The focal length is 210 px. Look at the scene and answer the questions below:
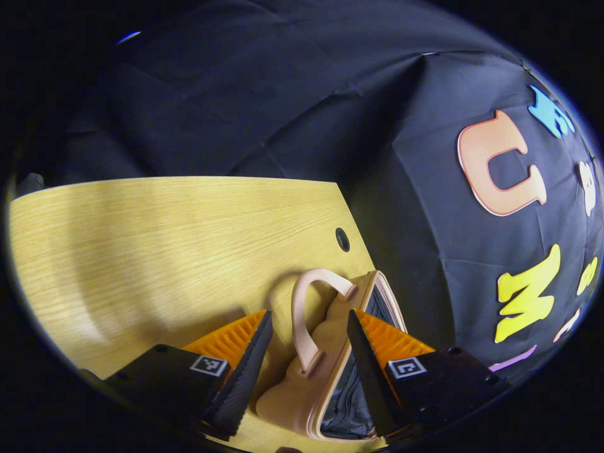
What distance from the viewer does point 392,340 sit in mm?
82

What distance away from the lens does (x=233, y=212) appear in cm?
15.0

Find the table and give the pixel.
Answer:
[167, 233]

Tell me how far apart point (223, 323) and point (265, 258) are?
0.074 meters

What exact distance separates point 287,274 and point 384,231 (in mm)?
339

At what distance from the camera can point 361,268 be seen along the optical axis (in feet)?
1.252

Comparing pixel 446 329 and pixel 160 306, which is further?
pixel 446 329

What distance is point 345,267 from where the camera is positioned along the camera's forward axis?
0.312m

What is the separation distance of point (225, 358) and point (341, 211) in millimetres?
363

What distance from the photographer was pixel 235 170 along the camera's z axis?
54.4cm

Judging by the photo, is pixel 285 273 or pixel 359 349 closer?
pixel 359 349

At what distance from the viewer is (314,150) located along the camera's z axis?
469 mm

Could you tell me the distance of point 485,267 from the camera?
0.333 metres

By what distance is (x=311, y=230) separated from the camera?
0.840 ft

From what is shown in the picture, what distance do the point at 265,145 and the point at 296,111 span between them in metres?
0.158

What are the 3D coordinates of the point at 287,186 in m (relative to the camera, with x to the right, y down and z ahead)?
(-0.018, -0.055, 0.238)

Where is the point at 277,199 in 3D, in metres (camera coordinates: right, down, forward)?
(-0.027, -0.033, 0.211)
